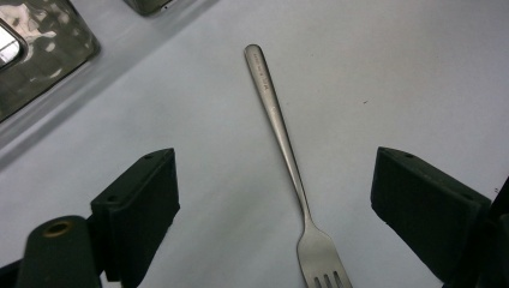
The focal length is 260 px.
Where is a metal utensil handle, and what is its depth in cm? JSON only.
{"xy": [257, 63], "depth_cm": 18.7}
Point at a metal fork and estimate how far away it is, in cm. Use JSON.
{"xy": [324, 273], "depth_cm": 14.9}
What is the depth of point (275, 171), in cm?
16.6
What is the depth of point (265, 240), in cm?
15.4
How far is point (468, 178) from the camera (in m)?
0.174
